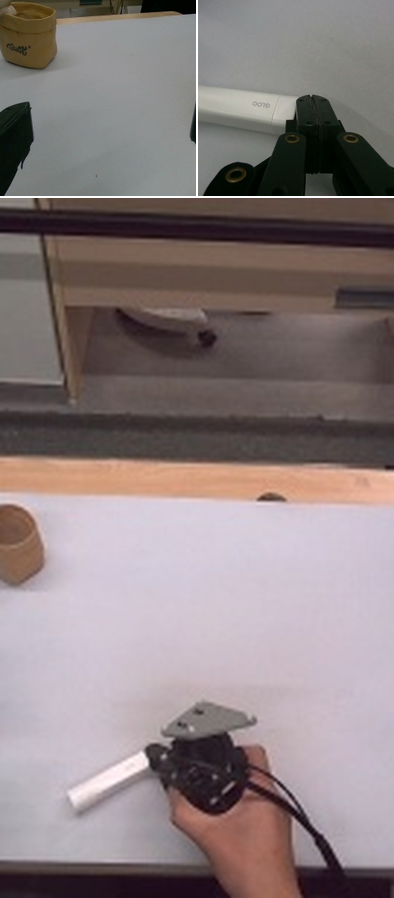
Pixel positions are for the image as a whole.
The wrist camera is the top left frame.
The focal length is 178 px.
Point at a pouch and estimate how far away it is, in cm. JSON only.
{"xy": [29, 34], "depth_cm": 23.9}
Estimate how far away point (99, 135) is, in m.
0.199
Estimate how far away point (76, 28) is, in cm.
41.7
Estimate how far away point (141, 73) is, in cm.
30.2
